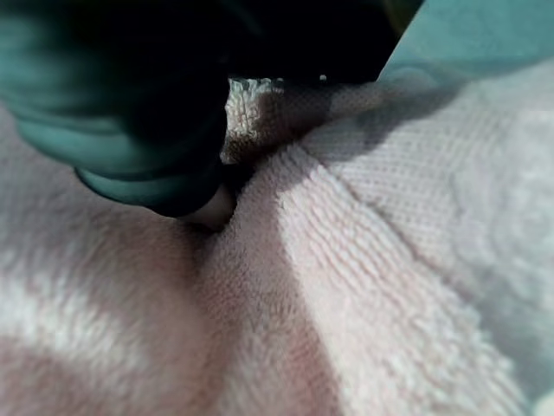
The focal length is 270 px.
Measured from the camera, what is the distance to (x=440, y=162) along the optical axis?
8.0cm

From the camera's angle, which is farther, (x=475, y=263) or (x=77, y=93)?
(x=475, y=263)

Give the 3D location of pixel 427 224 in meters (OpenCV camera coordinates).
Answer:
(0.045, 0.001, 0.075)

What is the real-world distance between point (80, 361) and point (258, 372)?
0.148ft

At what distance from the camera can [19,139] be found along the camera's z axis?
8.1 centimetres

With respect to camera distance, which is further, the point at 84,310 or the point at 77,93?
the point at 84,310

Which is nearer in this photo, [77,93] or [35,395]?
[77,93]

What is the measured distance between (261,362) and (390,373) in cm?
3.1

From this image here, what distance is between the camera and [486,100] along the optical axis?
0.086 metres

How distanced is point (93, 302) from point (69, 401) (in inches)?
0.93

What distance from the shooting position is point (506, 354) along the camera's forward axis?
5.5 cm

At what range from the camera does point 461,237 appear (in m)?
0.074

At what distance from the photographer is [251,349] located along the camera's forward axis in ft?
0.242

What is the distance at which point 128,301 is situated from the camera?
7.6 centimetres

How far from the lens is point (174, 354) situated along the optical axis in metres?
0.074

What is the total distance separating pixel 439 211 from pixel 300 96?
50 millimetres

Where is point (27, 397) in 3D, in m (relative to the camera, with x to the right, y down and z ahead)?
(-0.056, 0.042, 0.064)

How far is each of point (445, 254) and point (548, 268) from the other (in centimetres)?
2.8

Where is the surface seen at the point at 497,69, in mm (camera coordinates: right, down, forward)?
(81, -52, 93)

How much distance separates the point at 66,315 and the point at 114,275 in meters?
0.015

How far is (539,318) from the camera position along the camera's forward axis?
0.060m
